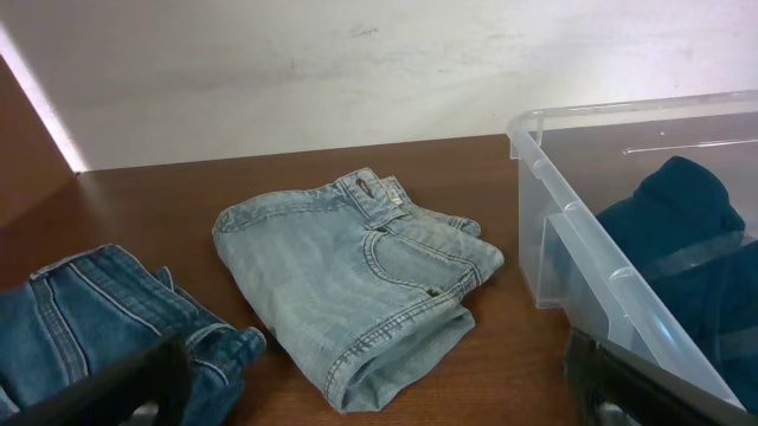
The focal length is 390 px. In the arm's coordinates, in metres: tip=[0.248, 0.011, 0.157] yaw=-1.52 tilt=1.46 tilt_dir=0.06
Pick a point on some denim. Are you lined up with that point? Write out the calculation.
Denim: at (357, 265)
Going straight down, the gripper lands: below the picture
Error right in the picture ~ -0.033 m
Error up in the picture ~ 0.195 m
Picture right, in the arm's axes = (cos(yaw), sin(yaw)) = (cos(-1.52), sin(-1.52)) = (0.051, -0.999)
Picture up, in the arm's axes = (-sin(yaw), cos(yaw)) = (0.999, 0.051)
Move = error right * picture right + error up * picture up = -0.033 * (0.051, -0.999) + 0.195 * (0.999, 0.051) = (0.193, 0.043) m
Target = tip + move = (0.248, 0.011) + (0.193, 0.043) = (0.441, 0.054) m
Length of the move = sqrt(0.193**2 + 0.043**2) = 0.198 m
Lined up (within 0.02 m)? 0.198 >= 0.02, so no
